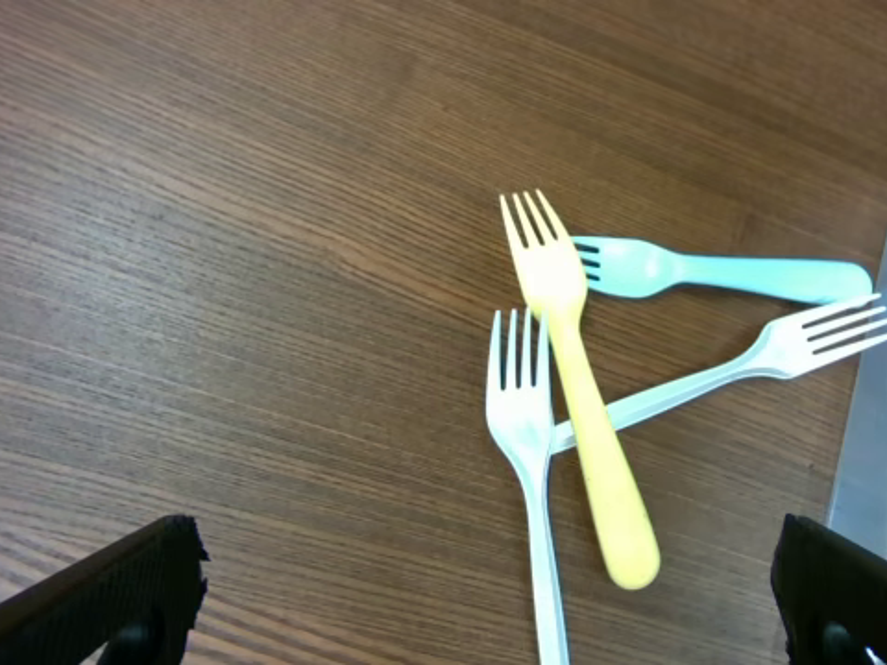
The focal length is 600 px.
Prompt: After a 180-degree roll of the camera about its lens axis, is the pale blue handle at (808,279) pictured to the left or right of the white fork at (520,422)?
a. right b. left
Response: b.

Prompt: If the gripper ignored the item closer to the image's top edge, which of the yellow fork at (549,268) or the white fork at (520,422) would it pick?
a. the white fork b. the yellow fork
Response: a.

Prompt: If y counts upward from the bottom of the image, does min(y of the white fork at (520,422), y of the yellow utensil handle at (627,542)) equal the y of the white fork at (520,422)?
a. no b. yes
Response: a.

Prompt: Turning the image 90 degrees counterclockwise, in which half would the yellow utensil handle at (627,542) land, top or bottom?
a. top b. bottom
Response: a.

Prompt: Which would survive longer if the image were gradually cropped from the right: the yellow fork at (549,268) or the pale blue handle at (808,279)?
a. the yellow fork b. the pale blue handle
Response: a.

